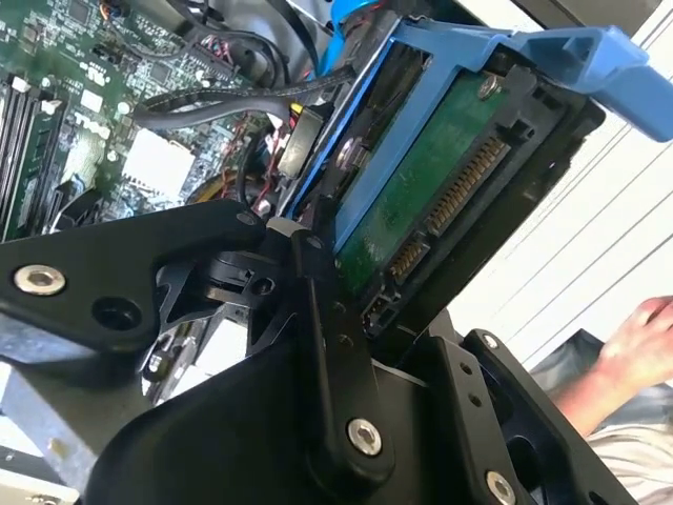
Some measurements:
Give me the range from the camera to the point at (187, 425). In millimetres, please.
About 61 mm from the camera.
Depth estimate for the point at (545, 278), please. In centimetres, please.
40.9 cm from the camera.
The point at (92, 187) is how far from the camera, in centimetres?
Around 33.9 cm.
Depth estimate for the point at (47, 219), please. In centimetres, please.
34.9 cm from the camera.
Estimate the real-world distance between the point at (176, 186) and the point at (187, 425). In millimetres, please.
They're about 306 mm apart.
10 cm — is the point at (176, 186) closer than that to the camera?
No
